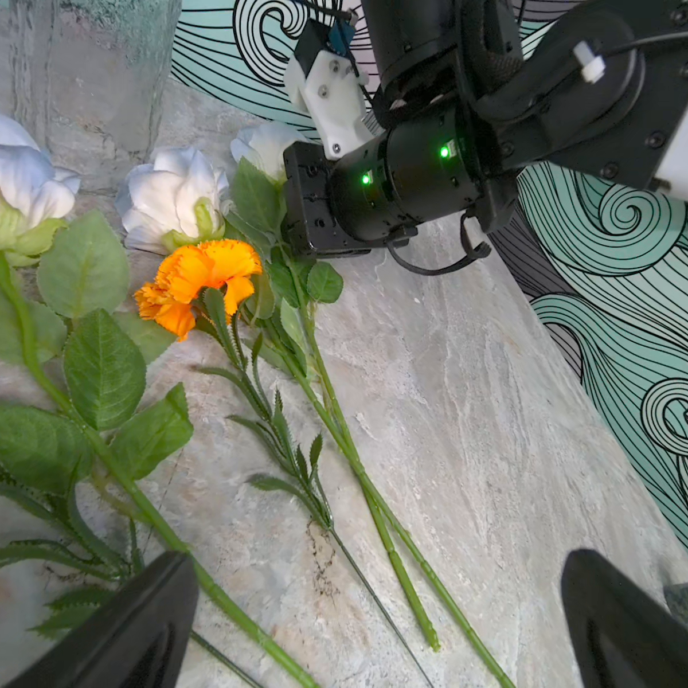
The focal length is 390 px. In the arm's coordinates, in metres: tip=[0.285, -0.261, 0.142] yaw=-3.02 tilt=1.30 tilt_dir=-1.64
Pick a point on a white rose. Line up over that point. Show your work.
White rose: pixel (173, 204)
Going straight down, the gripper lands at: (215, 651)
Gap right in the picture ~ -0.104 m
Gap up in the picture ~ 0.208 m
Picture right, in the arm's axes = (cos(yaw), sin(yaw)) = (cos(-3.02), sin(-3.02)) = (-0.993, -0.121)
Picture up, in the arm's axes = (-sin(yaw), cos(yaw)) = (0.121, -0.993)
Move = gap right * picture right + gap up * picture up = -0.104 * (-0.993, -0.121) + 0.208 * (0.121, -0.993) = (0.128, -0.194) m
New position = tip + move = (0.285, -0.261) + (0.128, -0.194) = (0.413, -0.455) m
Length of the move = sqrt(0.128**2 + (-0.194)**2) = 0.232 m
Lined up before the move (within 0.02 m)? 0.232 >= 0.02, so no
